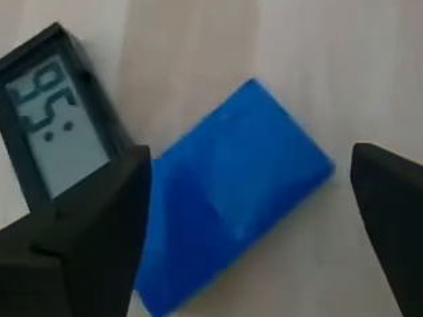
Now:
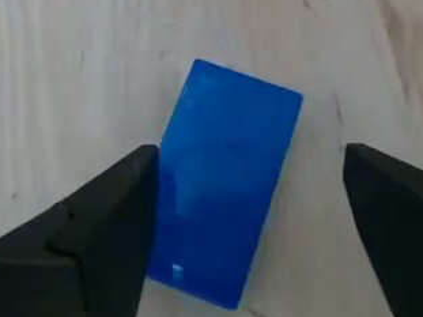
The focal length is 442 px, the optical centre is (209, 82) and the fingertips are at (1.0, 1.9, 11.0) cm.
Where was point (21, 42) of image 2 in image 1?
[293, 15]
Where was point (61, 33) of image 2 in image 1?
[338, 8]
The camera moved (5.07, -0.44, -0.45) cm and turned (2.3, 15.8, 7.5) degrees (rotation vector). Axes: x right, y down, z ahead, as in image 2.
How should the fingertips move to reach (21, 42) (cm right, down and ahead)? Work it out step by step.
In image 1: (293, 15)
Lens distortion: small
Without the rotation = (293, 15) rotated by (-2.3, -15.8, -7.5) degrees = (162, 31)
Disparity in x = 162 - 21 = 141 px
Pixels from centre = 162 - 209 = -47 px
Depth = (focal length * move right - pixels from centre * move ahead) / disparity = (442 * 5.07 - (-47) * (-0.45)) / 141 = (2240.94 - 21.15) / 141 = 2219.79 / 141 = 15.7 cm
Right of the camera = (x - centre x) * depth / focal length = (21 - 209) * 15.7 / 442 = -6.7 cm
Down from the camera = (y - centre y) * depth / focal length = (42 - 82) * 15.7 / 442 = -1.4 cm
From the fingertips = (right, down, depth) - fingertips = (-6.7, -1.4, 15.7) - (1.0, 1.9, 11.0) = (-7.7, -3.3, 4.7) cm
Between the fingers? no
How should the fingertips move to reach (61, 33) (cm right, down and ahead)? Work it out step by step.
In image 1: (338, 8)
Lens distortion: small
Without the rotation = (338, 8) rotated by (-2.3, -15.8, -7.5) degrees = (204, 21)
Disparity in x = 204 - 61 = 143 px
Pixels from centre = 204 - 209 = -5 px
Depth = (focal length * move right - pixels from centre * move ahead) / disparity = (442 * 5.07 - (-5) * (-0.45)) / 143 = (2240.94 - 2.25) / 143 = 2238.69 / 143 = 15.7 cm
Right of the camera = (x - centre x) * depth / focal length = (61 - 209) * 15.7 / 442 = -5.3 cm
Down from the camera = (y - centre y) * depth / focal length = (33 - 82) * 15.7 / 442 = -1.7 cm
From the fingertips = (right, down, depth) - fingertips = (-5.3, -1.7, 15.7) - (1.0, 1.9, 11.0) = (-6.3, -3.6, 4.7) cm
Between the fingers? no
